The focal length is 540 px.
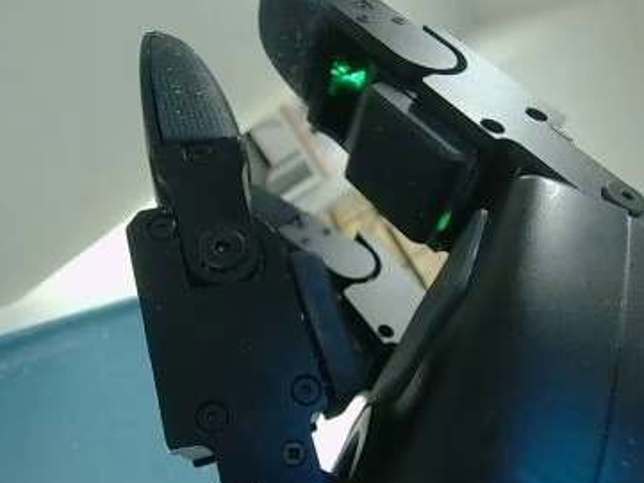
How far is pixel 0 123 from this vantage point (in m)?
0.182

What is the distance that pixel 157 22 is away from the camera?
17.9cm

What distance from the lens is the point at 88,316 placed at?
24.9cm

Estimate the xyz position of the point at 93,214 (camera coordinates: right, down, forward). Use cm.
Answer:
(-9.1, -1.0, 22.1)

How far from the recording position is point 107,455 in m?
0.213

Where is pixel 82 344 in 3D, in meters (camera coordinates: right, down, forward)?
(-0.106, 0.046, 0.239)

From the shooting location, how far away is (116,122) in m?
0.197

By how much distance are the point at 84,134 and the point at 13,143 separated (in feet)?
0.073

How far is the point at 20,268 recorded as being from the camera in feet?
0.718

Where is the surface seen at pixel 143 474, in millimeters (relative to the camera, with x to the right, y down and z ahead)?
(-76, 100, 223)

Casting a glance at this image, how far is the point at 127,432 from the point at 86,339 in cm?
4.6

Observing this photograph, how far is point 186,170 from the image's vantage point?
83mm

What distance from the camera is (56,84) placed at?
0.180 meters

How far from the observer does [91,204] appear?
218mm
